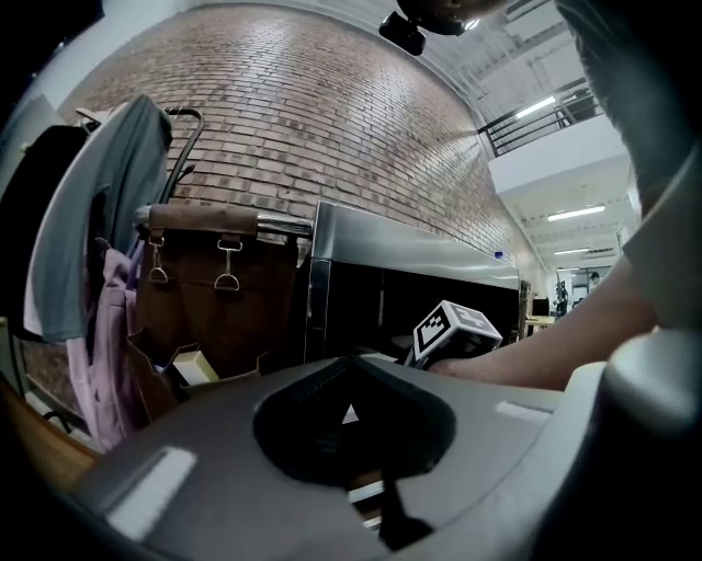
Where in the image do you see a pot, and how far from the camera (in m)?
not in frame

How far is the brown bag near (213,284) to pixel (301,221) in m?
0.14

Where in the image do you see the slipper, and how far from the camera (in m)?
not in the image

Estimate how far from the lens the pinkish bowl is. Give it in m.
no pinkish bowl visible

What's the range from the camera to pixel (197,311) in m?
0.17

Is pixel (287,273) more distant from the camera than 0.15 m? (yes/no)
yes

